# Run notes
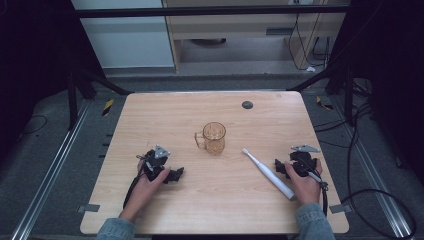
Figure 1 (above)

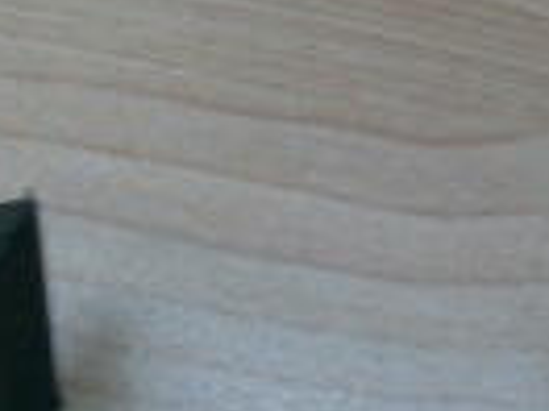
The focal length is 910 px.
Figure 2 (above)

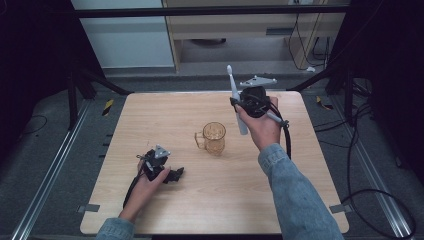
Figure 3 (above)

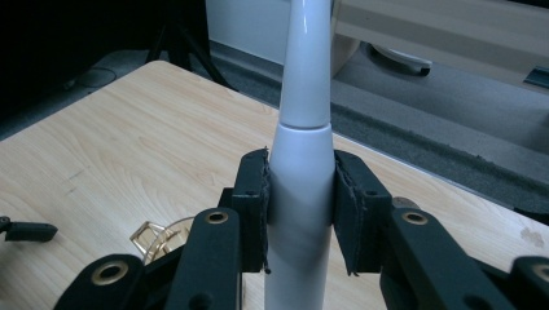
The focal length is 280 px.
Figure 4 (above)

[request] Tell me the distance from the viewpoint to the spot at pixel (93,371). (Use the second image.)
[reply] About 0.103 m.
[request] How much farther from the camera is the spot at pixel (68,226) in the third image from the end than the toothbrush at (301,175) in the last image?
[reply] 0.024 m.
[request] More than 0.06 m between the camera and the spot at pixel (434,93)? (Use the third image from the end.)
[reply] Yes.
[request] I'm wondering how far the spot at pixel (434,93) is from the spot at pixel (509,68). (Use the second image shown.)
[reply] About 0.011 m.
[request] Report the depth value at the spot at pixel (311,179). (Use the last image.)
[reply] About 0.088 m.
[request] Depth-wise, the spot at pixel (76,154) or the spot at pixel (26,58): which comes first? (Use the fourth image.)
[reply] The spot at pixel (76,154).
